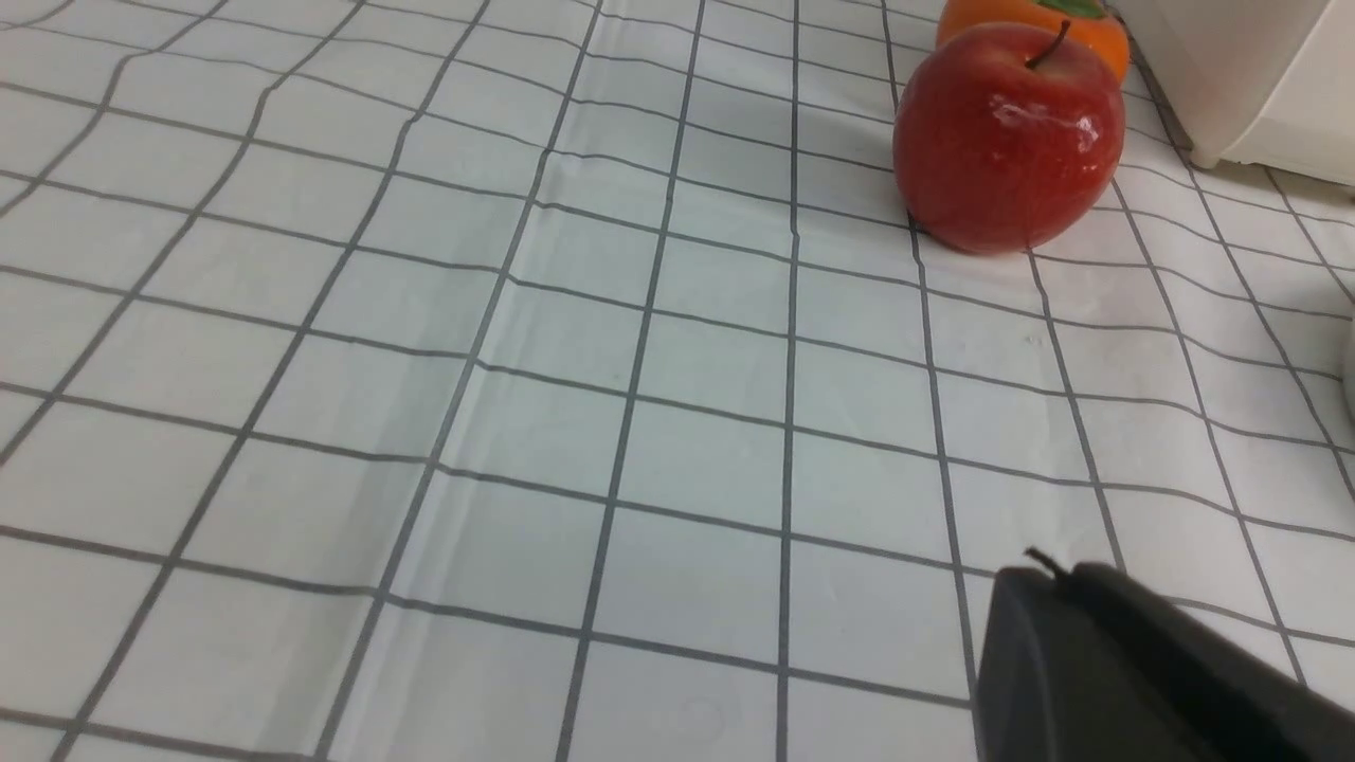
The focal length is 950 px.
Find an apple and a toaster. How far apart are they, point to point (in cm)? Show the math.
Apple: at (1006, 139), depth ≈ 29.3 cm
Toaster: at (1260, 85), depth ≈ 39.5 cm
Difference in the image plane ≈ 14.8 cm
Depth difference = 39.5 - 29.3 = 10.2 cm
Total distance = √(difference in the image plane² + depth difference²) = √(14.8² + 10.2²) = 18.0 cm
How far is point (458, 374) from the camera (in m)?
0.253
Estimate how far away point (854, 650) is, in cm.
22.1
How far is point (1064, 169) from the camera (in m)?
0.297
